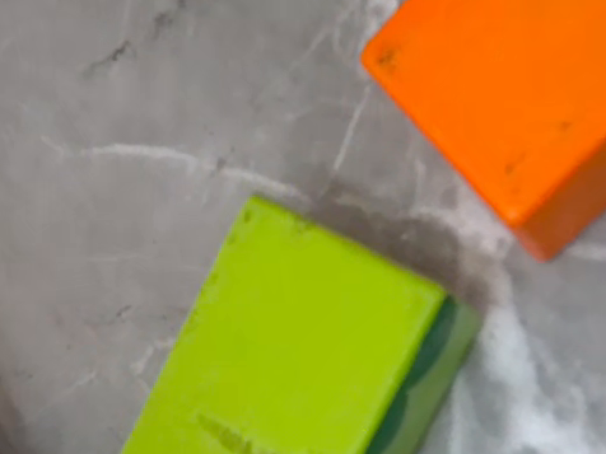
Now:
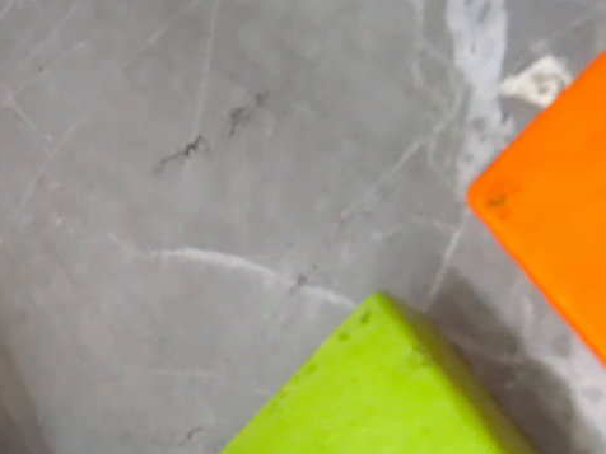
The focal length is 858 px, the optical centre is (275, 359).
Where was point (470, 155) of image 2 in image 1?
[369, 35]
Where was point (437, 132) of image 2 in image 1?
[341, 21]
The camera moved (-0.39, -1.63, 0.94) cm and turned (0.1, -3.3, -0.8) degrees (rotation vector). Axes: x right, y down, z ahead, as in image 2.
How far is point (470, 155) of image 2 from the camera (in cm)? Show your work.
Same point in image 1: (369, 35)
Lens distortion: small, but non-square pixels can throw off triangulation
Depth: about 10.5 cm
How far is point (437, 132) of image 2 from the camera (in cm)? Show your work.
Same point in image 1: (341, 21)
Lens distortion: small, but non-square pixels can throw off triangulation
Depth: about 10.8 cm
